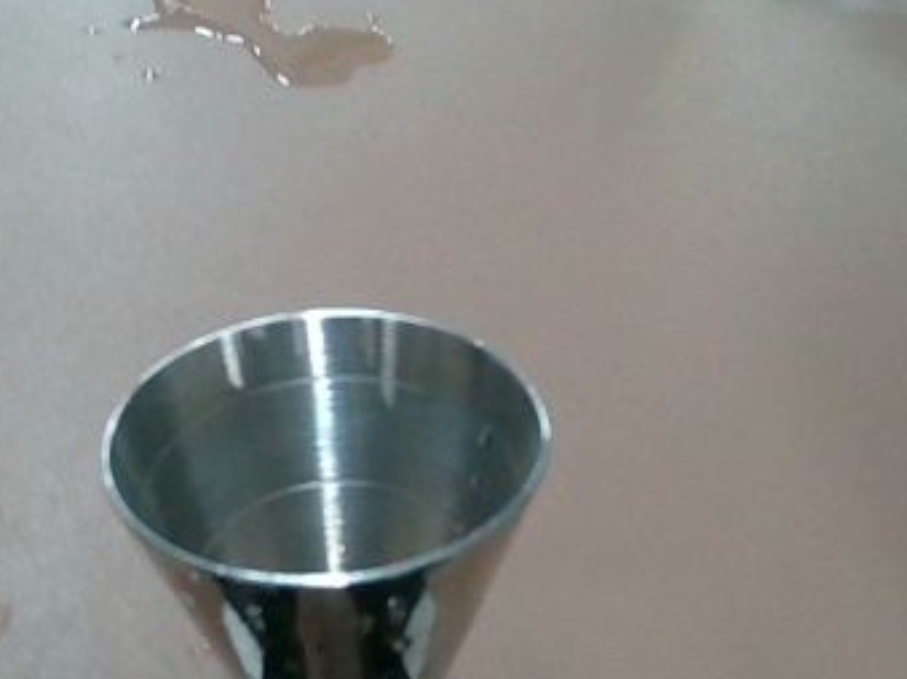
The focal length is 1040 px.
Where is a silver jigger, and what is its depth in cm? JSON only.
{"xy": [322, 471], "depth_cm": 13.8}
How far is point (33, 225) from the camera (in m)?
0.32
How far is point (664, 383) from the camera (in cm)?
32.0
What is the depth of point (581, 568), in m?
0.26
